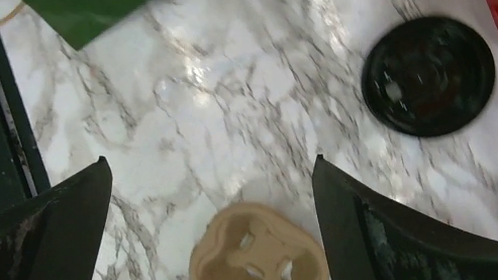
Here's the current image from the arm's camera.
The span of the black lid near (428, 75) from edge to edge is nine centimetres.
